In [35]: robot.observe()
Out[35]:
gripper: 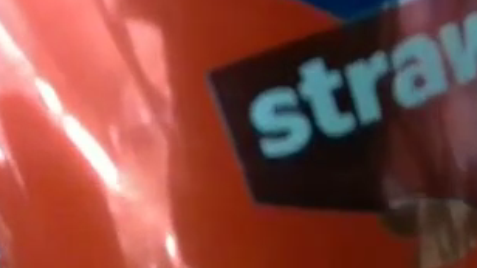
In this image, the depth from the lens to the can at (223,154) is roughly 0.05 metres.
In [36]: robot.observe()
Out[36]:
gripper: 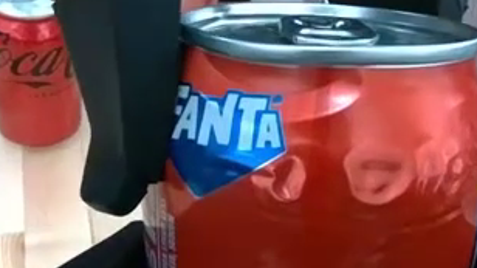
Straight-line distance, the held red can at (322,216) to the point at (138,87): 0.03 metres.
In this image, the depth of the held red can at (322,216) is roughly 0.07 metres.
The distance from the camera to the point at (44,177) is 0.38 metres.
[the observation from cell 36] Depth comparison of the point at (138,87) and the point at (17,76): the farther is the point at (17,76).
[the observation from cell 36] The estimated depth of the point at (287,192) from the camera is 0.07 metres.
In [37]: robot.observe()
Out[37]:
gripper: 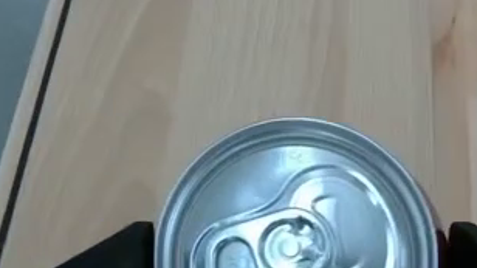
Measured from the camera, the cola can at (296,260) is 0.09 metres away.
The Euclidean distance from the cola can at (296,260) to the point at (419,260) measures 0.02 metres.
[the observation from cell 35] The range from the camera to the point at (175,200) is 0.05 metres.
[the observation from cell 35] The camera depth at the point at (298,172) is 0.05 metres.
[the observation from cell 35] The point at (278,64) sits 0.05 metres from the camera.
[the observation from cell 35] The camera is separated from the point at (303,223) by 0.05 metres.
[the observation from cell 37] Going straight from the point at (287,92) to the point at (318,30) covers 0.04 metres.
